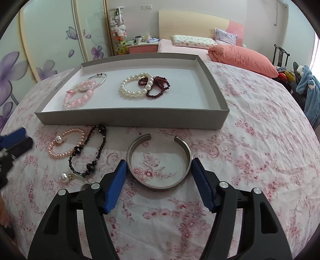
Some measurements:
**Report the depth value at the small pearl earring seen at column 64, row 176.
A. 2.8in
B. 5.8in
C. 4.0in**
C

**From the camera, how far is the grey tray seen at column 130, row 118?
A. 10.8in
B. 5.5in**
B

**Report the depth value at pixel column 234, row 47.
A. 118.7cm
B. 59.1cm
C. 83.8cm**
C

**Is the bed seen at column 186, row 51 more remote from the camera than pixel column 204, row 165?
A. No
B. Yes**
B

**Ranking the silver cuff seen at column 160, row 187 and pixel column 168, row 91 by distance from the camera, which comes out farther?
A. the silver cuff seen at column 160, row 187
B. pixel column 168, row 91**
B

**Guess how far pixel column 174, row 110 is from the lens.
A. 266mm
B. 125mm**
B

